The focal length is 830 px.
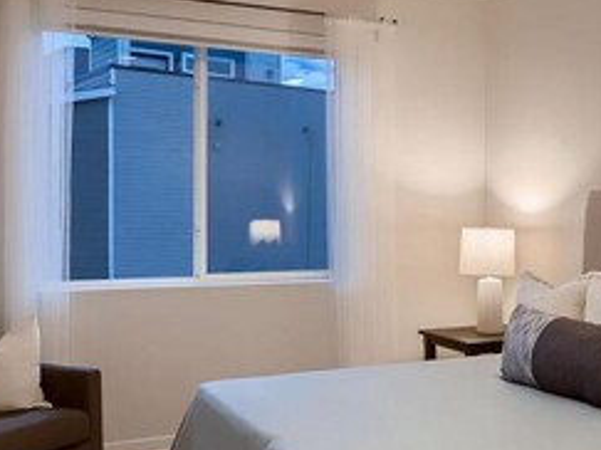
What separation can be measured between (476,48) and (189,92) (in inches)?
68.5

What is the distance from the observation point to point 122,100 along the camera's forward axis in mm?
4472

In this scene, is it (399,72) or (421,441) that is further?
(399,72)

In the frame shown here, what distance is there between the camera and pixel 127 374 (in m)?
4.30

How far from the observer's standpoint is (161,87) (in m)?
4.53

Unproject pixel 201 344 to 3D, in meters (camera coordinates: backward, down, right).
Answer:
(-4.43, 0.62, -0.49)

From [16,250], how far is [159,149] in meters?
0.94

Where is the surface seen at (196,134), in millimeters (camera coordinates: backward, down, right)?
(-4573, -486, -535)

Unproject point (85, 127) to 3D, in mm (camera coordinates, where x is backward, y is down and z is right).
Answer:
(-4422, -499, -1070)

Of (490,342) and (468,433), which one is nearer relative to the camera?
(468,433)

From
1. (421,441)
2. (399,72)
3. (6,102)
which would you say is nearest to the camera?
(421,441)

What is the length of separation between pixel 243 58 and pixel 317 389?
226cm

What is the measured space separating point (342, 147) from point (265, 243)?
71 centimetres

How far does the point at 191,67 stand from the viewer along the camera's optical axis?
14.9 feet

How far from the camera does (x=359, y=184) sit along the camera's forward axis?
4.55m

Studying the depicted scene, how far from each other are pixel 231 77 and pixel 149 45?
0.46 meters

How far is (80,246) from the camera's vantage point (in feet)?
14.3

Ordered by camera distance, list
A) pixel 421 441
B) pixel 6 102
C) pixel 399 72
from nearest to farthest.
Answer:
1. pixel 421 441
2. pixel 6 102
3. pixel 399 72

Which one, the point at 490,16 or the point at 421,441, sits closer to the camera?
the point at 421,441

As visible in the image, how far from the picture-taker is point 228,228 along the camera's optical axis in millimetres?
4657

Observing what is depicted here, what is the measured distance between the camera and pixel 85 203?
14.5ft

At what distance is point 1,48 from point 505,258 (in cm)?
267

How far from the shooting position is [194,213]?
4.57 metres
